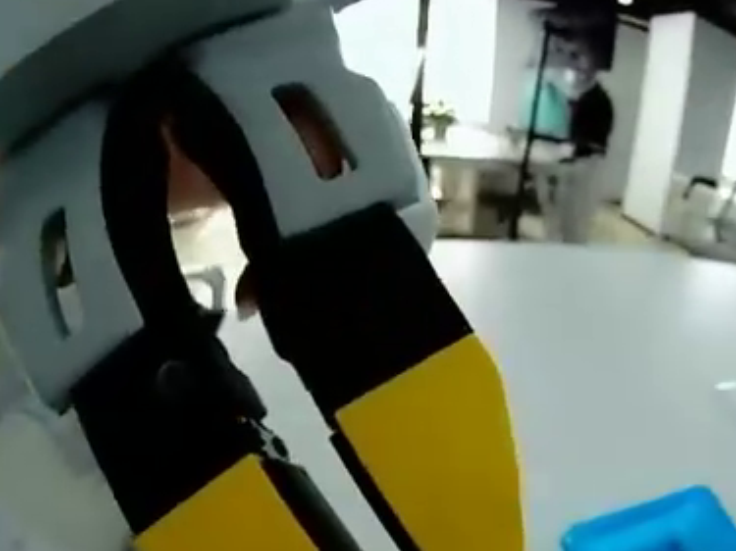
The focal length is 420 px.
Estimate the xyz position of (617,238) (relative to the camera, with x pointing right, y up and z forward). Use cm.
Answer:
(173.4, 34.2, 255.8)

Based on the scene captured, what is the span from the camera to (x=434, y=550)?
0.174 feet

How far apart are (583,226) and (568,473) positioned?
80.86 inches

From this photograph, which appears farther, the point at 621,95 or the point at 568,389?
the point at 621,95

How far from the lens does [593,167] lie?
1887mm

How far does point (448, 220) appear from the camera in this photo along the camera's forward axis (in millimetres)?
2468

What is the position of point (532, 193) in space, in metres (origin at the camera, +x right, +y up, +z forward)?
(0.852, 0.473, 2.069)

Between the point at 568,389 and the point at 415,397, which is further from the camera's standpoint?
the point at 568,389

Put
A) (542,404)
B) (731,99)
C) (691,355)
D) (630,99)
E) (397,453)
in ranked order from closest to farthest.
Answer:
(397,453) → (542,404) → (691,355) → (731,99) → (630,99)

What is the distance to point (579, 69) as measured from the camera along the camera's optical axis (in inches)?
56.85

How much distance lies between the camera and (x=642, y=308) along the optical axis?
1.692ft

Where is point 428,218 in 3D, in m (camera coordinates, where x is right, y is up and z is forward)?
(0.011, 0.011, 0.078)

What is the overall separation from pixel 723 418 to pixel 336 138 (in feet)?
1.532

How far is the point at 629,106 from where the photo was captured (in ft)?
9.749

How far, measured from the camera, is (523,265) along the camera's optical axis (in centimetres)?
65.1

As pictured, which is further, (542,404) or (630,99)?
(630,99)

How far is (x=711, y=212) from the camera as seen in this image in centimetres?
209.4

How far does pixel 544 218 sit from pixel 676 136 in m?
1.690

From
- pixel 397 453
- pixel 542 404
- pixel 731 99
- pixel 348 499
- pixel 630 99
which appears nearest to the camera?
pixel 397 453

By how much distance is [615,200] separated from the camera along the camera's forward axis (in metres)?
3.296

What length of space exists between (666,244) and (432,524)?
10.638 ft

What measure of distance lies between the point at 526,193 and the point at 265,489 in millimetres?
2256

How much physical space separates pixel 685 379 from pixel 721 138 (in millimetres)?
3538
